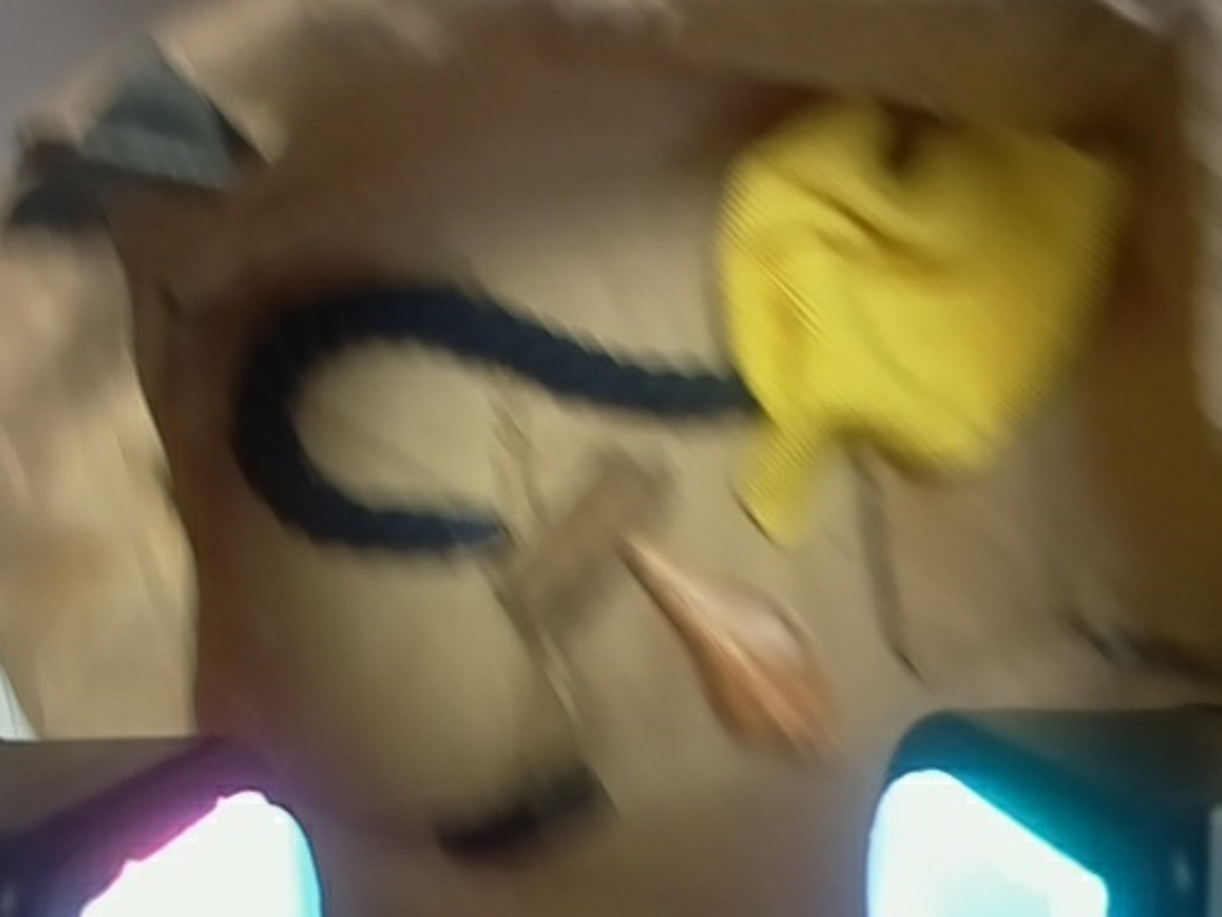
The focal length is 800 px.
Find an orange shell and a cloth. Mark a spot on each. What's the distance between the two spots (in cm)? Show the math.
Orange shell: pixel (746, 653), depth: about 21.6 cm
Cloth: pixel (910, 304), depth: about 22.1 cm
Offset across the image: about 10.8 cm
Depth offset = 22.1 - 21.6 = 0.5 cm
Straight-line distance = sqrt(offset across the image^2 + depth offset^2) = sqrt(10.8^2 + 0.5^2) = 10.8 cm
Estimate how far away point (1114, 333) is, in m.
0.191
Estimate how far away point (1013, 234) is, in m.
0.202
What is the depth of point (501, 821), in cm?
22.5
